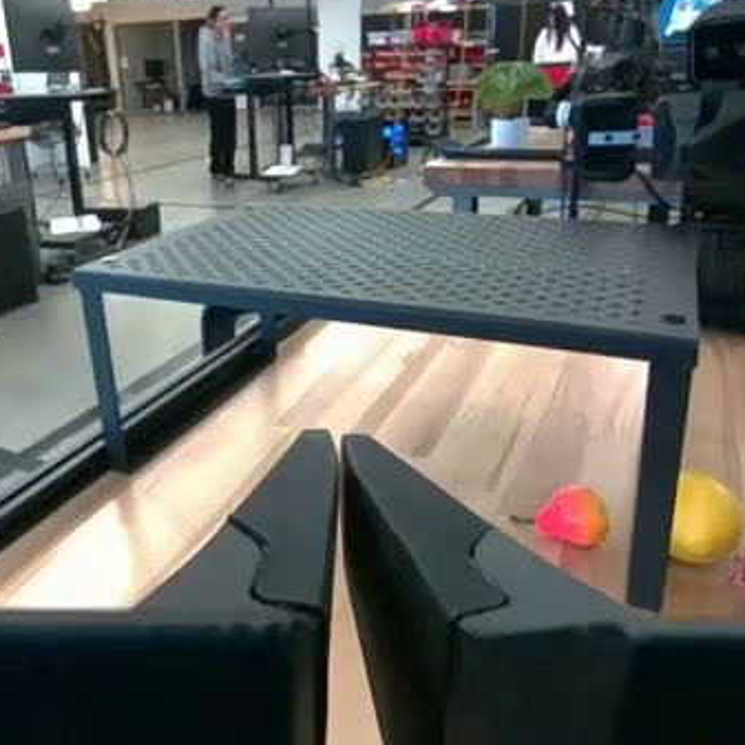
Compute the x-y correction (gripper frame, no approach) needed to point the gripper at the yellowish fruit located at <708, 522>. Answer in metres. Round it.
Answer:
right 0.20 metres, down 0.14 metres
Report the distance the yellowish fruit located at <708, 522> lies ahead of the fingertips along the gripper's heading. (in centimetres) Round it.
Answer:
21 centimetres
